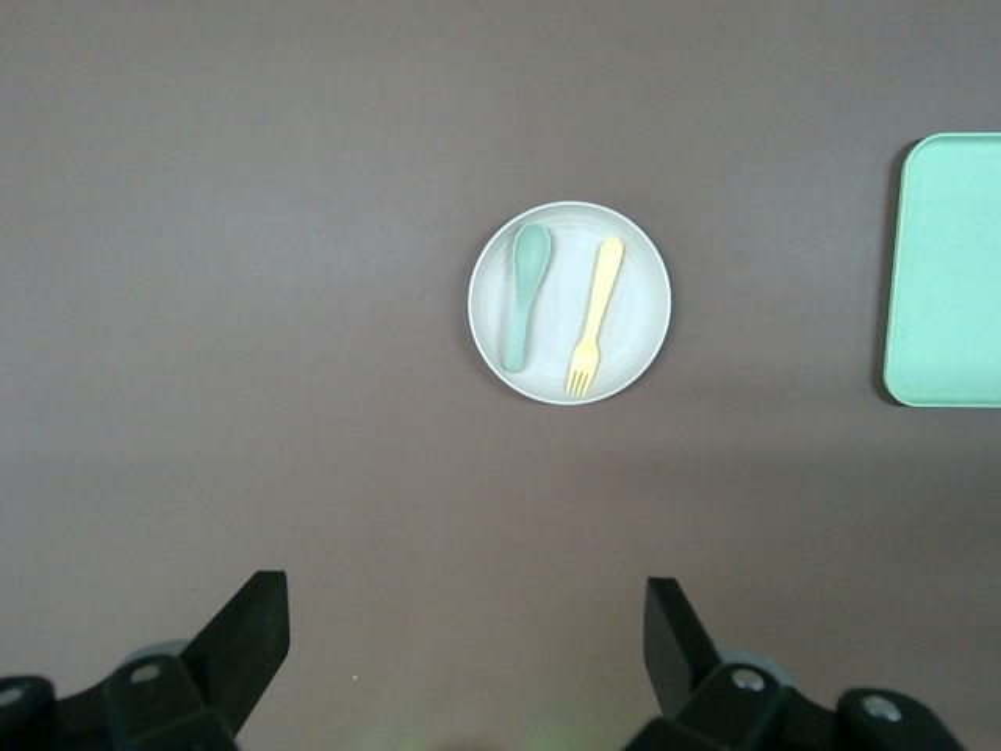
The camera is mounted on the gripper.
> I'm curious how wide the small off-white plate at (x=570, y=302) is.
roughly 20.5 cm
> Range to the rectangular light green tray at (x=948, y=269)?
roughly 59.7 cm
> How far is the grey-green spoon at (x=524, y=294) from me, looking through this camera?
roughly 61.4 cm
